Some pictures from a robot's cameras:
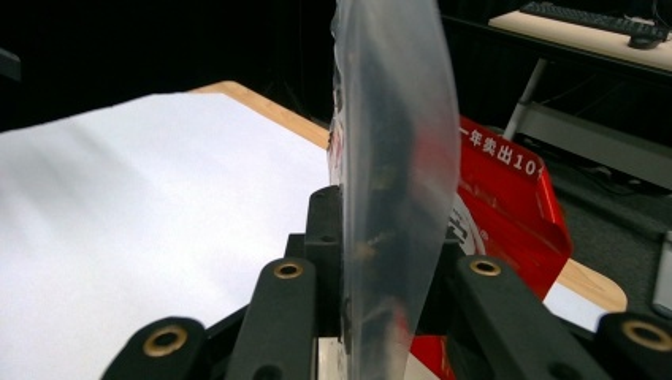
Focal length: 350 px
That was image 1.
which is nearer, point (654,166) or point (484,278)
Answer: Point (484,278), it seems.
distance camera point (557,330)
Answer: Maybe 55 mm.
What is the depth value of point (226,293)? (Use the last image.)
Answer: It's 340 mm away.
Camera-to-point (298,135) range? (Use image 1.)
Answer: Point (298,135) sits about 602 mm away.
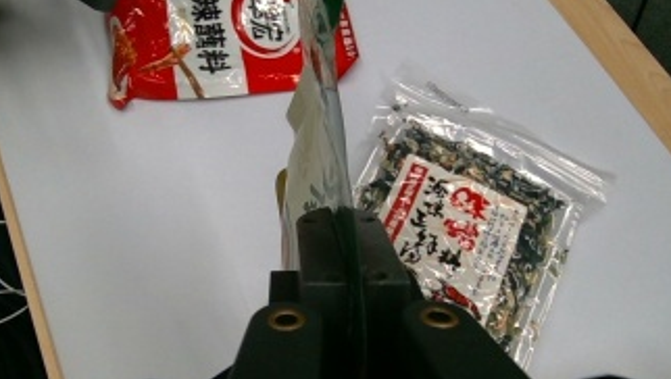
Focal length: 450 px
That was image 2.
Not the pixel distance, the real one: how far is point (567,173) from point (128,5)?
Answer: I'd say 387 mm.
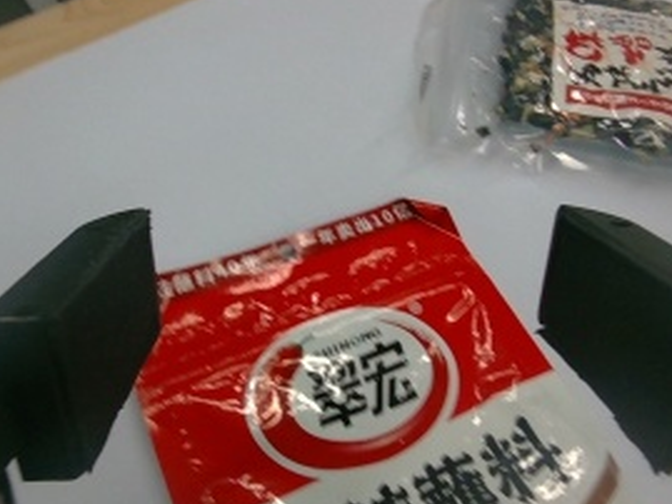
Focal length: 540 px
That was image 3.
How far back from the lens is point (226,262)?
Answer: Somewhere near 235 mm.
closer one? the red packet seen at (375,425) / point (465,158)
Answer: The red packet seen at (375,425) is closest.
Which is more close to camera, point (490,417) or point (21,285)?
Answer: Point (21,285) is closer.
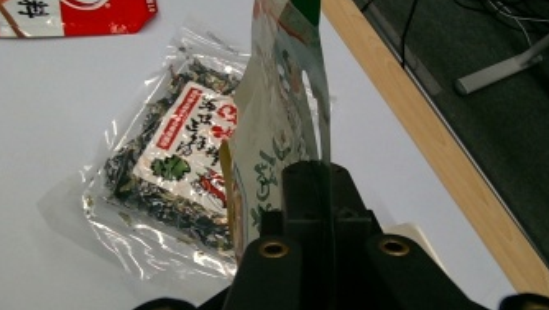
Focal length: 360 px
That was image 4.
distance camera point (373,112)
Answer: It's 439 mm away.
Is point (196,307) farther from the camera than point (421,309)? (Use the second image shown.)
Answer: yep
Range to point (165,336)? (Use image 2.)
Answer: About 302 mm.
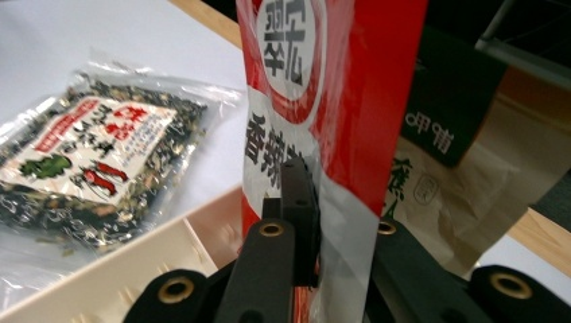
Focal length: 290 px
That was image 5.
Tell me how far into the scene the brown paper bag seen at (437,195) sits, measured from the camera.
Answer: 130 mm.
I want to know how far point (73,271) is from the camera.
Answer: Approximately 192 mm.
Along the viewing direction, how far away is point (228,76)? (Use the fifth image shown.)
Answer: 383 mm, roughly.
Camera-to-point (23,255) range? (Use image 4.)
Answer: 303 mm.
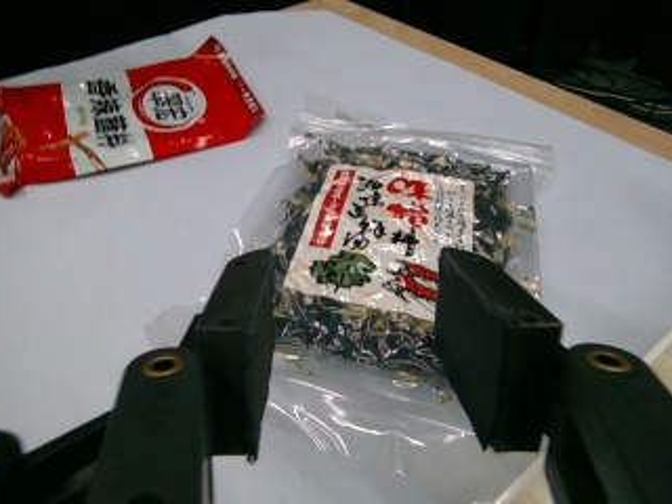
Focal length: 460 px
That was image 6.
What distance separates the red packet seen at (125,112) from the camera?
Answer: I'd estimate 390 mm.
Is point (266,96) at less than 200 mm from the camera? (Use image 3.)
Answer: nope
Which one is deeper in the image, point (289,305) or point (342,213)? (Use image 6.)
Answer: My answer is point (342,213).
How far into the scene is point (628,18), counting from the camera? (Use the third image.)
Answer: Somewhere near 330 mm.
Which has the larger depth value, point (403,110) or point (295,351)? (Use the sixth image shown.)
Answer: The more distant is point (403,110).
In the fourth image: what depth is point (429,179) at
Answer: Around 420 mm.
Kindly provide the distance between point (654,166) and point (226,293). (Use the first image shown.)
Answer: 1700 mm or so.
